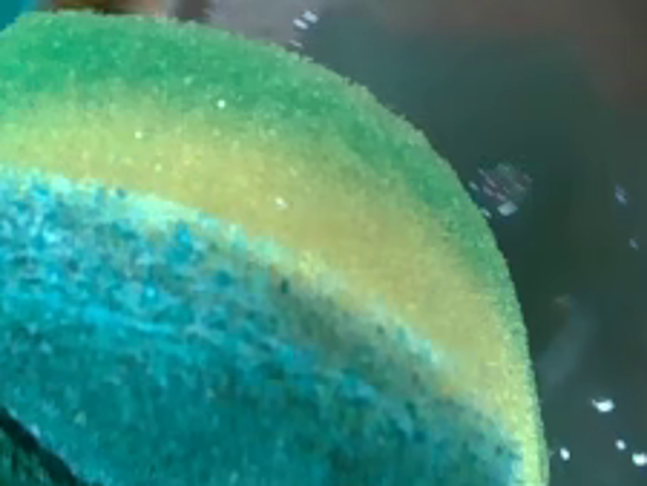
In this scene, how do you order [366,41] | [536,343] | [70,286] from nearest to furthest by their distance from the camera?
[70,286] → [366,41] → [536,343]

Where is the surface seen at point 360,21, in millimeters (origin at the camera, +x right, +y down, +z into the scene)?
(10, -59, 248)

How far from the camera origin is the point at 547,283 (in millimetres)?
289

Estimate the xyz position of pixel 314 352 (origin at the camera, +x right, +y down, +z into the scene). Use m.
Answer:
(-0.001, 0.008, 0.067)

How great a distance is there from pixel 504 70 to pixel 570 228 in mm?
53

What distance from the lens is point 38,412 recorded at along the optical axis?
0.234 feet

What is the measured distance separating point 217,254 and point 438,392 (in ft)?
0.06

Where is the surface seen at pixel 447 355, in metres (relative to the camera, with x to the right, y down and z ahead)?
(0.009, 0.008, 0.073)

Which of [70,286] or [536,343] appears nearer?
[70,286]

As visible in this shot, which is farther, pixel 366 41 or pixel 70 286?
pixel 366 41

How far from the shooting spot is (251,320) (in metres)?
0.07

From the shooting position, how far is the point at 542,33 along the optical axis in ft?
0.84

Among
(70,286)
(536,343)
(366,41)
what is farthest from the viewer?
(536,343)

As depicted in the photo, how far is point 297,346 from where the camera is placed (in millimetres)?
66

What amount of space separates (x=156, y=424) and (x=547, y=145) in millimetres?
218

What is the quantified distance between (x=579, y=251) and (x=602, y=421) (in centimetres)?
6.2

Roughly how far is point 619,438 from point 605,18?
5.45 inches

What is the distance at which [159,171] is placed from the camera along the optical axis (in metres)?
0.07

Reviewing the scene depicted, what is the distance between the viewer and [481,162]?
27.0 cm

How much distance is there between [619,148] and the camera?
0.892 ft

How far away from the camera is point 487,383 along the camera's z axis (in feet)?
0.25
